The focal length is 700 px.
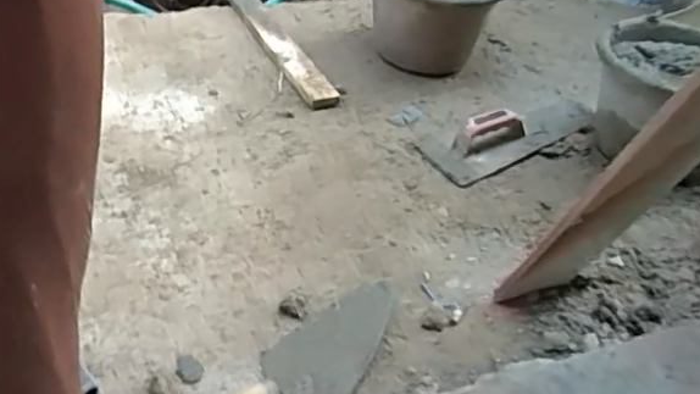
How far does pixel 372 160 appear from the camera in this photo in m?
0.955

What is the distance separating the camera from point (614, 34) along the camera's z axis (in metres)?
0.991

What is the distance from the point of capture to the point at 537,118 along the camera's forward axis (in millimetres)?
1080

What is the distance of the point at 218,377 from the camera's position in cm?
65.7

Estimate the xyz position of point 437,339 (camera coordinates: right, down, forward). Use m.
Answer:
(0.086, 0.141, 0.721)

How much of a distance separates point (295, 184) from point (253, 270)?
0.158m

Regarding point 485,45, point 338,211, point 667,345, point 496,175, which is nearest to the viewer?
point 667,345

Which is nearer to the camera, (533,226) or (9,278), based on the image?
(9,278)

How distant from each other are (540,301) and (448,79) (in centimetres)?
48.6

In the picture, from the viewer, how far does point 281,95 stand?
3.421ft

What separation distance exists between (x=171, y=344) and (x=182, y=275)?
0.090 meters

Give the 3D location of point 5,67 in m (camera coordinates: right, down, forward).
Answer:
(-0.102, -0.038, 0.200)

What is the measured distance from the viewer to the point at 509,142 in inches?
39.80

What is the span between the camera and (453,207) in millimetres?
891

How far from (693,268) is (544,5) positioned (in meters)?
1.055

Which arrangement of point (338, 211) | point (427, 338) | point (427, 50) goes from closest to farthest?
1. point (427, 338)
2. point (338, 211)
3. point (427, 50)

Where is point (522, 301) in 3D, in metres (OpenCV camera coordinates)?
(0.184, 0.111, 0.775)

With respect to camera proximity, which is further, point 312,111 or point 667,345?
point 312,111

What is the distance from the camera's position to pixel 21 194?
0.718 ft

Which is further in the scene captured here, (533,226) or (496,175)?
(496,175)

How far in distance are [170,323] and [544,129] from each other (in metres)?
0.632

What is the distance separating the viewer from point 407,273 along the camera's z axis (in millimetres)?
799

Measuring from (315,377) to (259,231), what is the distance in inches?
8.65
